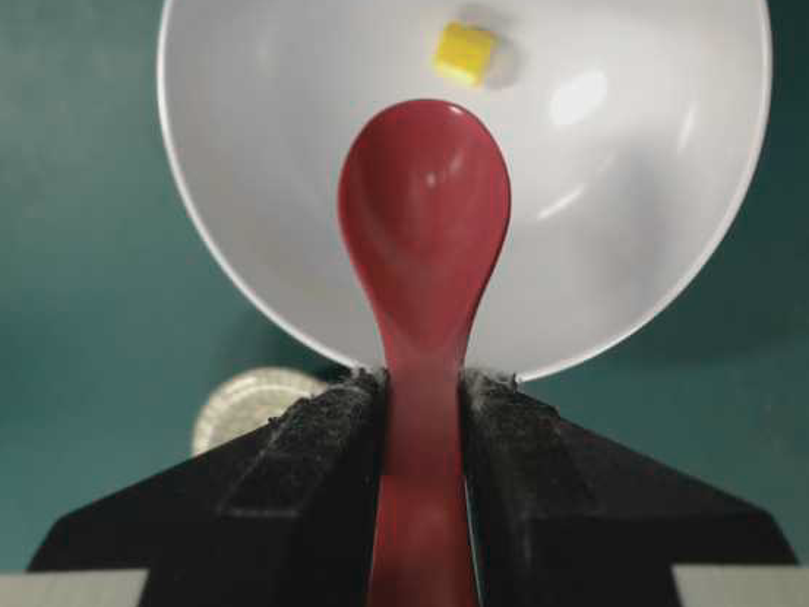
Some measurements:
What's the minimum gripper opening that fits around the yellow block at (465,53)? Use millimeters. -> roughly 16 mm
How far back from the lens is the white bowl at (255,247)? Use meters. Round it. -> roughly 0.25 m
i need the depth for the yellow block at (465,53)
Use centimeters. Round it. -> roughly 26 cm
